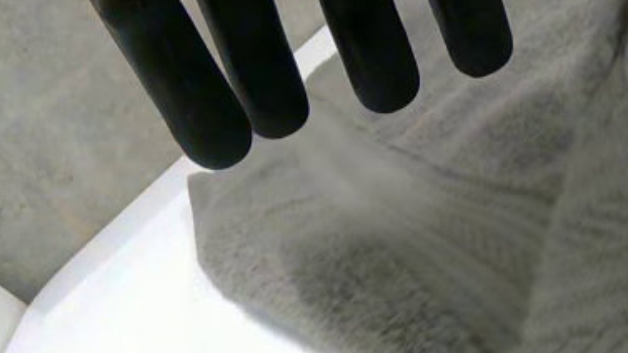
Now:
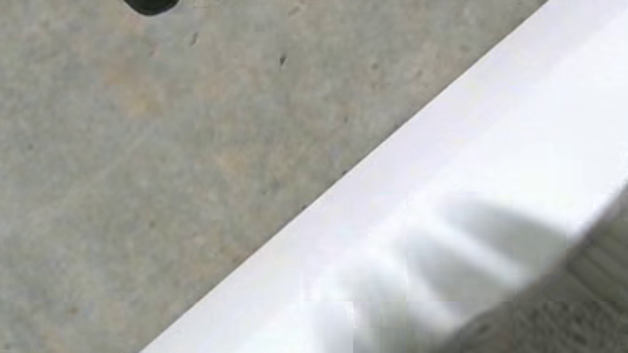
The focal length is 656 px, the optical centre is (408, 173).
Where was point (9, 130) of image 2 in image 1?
[7, 37]
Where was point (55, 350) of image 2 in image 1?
[59, 208]
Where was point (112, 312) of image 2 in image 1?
[100, 178]
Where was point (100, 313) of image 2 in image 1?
[91, 180]
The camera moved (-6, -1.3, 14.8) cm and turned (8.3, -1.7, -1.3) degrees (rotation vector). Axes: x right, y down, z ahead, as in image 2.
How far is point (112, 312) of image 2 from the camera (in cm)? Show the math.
Match in image 1: (100, 178)
Lens distortion: small
Without the rotation = (100, 178) rotated by (-8.3, 1.7, 1.3) degrees = (119, 266)
Shift in y = 266 − 312 = -46 px
Pixels from centre = 266 − 173 = 93 px
Depth = (focal length × move down − pixels from centre × move ahead) ÷ shift = (656 × (-1.3) − 93 × 14.8) ÷ (-46) = (-852.8 − 1376.4) ÷ (-46) = -2229.2 ÷ (-46) = 48.5 cm
